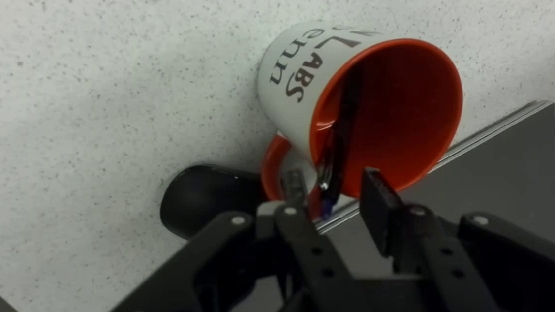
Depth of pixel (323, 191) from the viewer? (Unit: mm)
165
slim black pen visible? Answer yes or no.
yes
